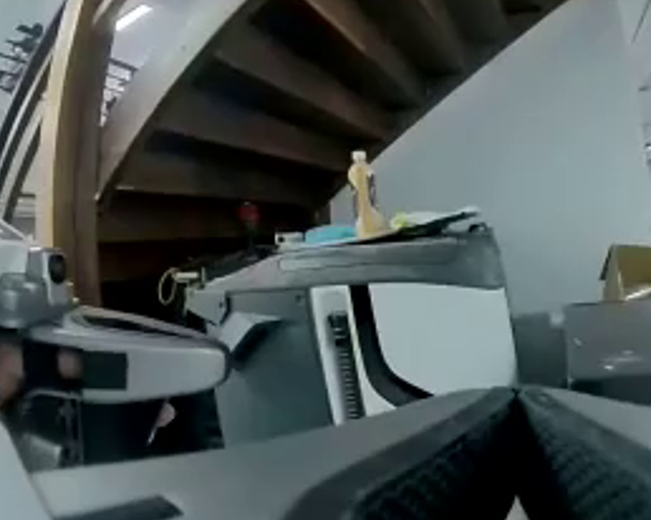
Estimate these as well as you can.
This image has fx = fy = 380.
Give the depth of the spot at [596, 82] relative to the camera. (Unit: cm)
147
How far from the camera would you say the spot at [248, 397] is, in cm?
87
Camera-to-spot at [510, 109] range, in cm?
169
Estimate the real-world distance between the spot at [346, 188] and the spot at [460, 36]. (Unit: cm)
104
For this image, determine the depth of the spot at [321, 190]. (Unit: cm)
228
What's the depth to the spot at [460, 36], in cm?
162
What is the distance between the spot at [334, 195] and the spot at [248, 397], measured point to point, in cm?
158
